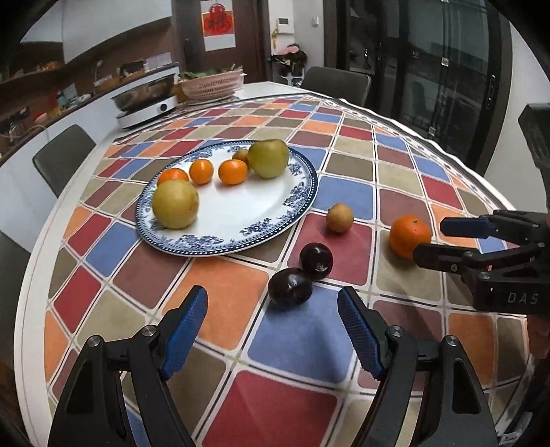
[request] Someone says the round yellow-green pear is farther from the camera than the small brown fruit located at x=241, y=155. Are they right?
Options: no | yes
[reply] no
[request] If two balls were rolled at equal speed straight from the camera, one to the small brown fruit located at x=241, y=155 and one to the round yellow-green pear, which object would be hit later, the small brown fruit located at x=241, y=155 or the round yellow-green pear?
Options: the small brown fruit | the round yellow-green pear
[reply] the small brown fruit
